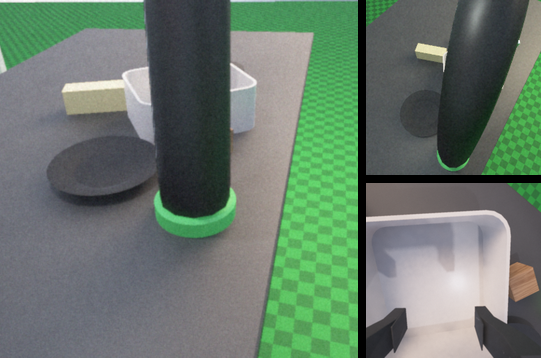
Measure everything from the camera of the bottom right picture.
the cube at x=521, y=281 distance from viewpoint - 18.0 cm.
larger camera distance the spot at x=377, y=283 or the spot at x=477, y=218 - The spot at x=377, y=283.
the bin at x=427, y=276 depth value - 19.4 cm.
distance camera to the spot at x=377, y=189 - 16.1 cm.
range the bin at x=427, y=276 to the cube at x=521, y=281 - 12.9 cm.
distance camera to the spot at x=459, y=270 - 19.9 cm.
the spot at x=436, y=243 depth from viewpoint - 18.4 cm.
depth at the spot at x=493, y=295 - 17.7 cm.
